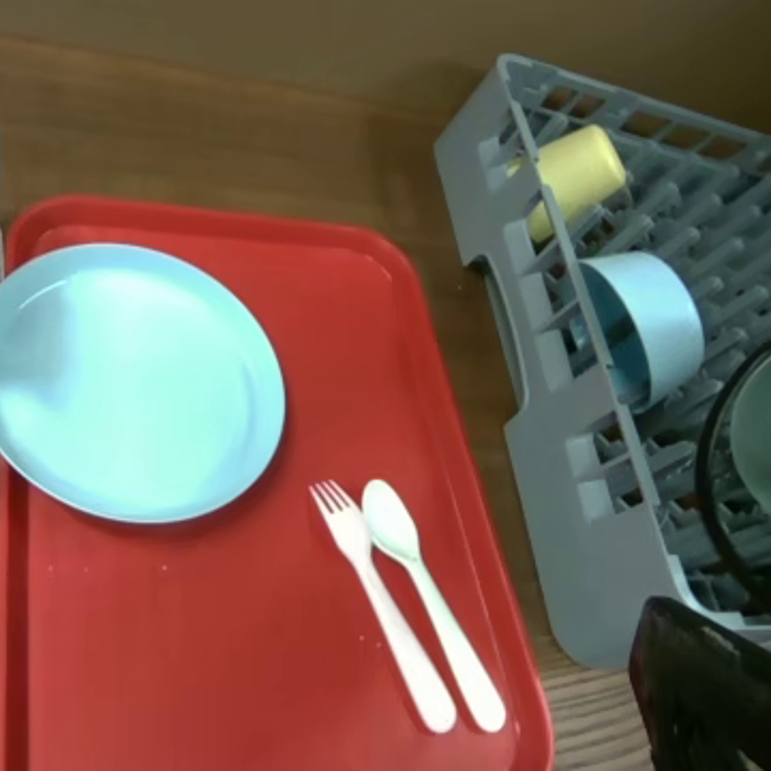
In which direction and by how much should the end effector translate sideways to align with the pale blue plate near (125, 371)? A rough figure will do.
0.11 m to the left.

How far do I need to slide sideways to line up with the red tray near (193, 656)? A rough figure will do.
0.05 m to the left.

Tell me how much farther the gripper must advance to line up with the pale blue plate near (125, 371). A rough figure will do.
Approximately 0.32 m.

Camera-to-red tray near (193, 656) range? A rough figure will do.
Approximately 0.36 m.

